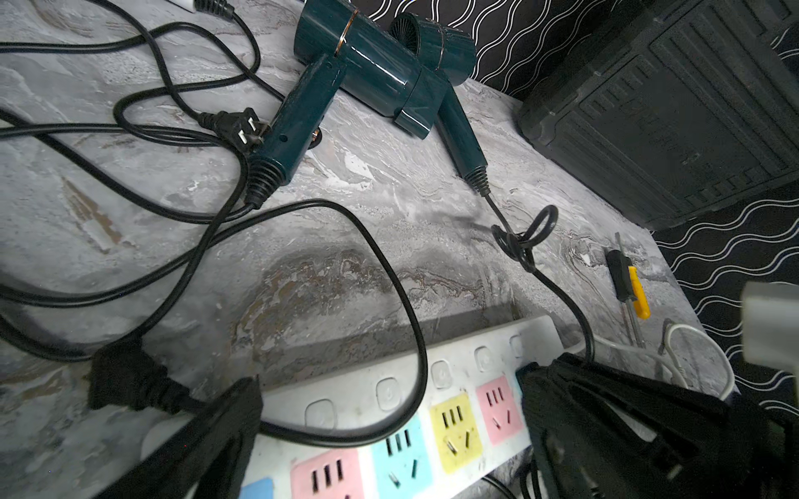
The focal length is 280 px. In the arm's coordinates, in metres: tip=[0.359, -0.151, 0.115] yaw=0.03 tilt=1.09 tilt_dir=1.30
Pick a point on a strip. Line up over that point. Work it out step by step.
Strip: pixel (346, 401)
Where the gripper would land: (328, 401)
Error right in the picture ≈ 0.010 m
Error up in the picture ≈ 0.001 m
Picture right, in the arm's axes = (cos(yaw), sin(yaw)) = (cos(0.03), sin(0.03)) = (1.000, 0.030)
Picture up, in the arm's axes = (-sin(yaw), cos(yaw)) = (-0.030, 1.000)
Move = error right * picture right + error up * picture up = 0.010 * (1.000, 0.030) + 0.001 * (-0.030, 1.000) = (0.010, 0.001) m
Goal = tip + move = (0.359, -0.151) + (0.010, 0.001) = (0.369, -0.150) m
Length of the move = sqrt(0.010^2 + 0.001^2) = 0.010 m
Already lined up (within 0.02 m)? 0.010 < 0.02, so yes
